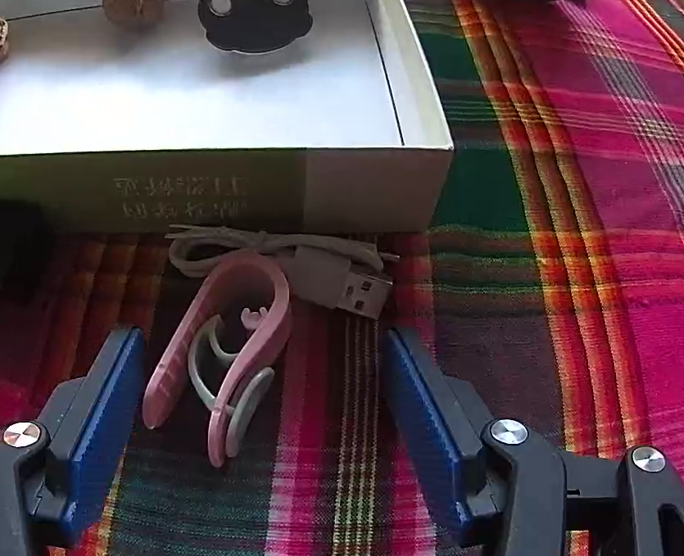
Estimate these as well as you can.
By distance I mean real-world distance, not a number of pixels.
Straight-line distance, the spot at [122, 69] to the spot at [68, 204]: nine centimetres.
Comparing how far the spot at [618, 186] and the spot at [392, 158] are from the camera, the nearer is the spot at [392, 158].
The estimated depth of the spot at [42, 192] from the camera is twelve centimetres.
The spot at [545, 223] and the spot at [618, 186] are four centimetres apart.
